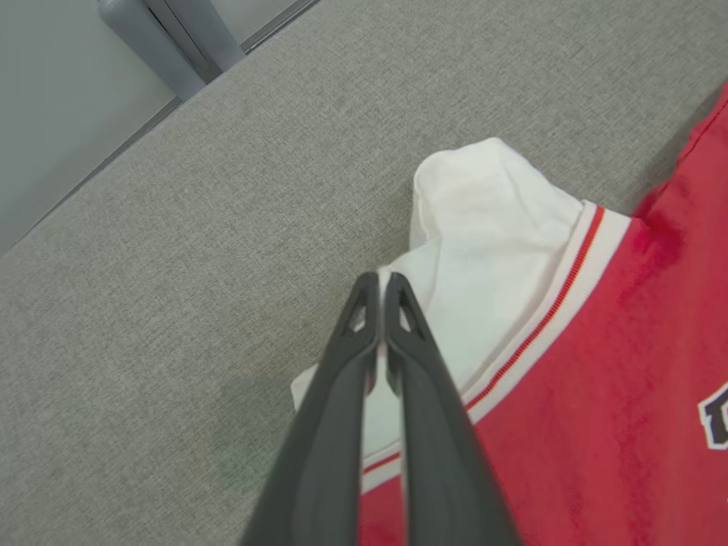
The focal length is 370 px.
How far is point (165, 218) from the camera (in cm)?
17.9
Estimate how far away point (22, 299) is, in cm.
17.9
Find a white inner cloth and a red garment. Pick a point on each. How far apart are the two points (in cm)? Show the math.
White inner cloth: at (494, 217), depth ~ 14.9 cm
Red garment: at (669, 434), depth ~ 13.9 cm
Gap in the image plane ~ 10.8 cm
Depth gap = 14.9 - 13.9 = 1.0 cm
Distance = sqrt(gap in the image plane**2 + depth gap**2) = sqrt(10.8**2 + 1.0**2) = 10.8 cm
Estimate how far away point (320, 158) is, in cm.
17.9
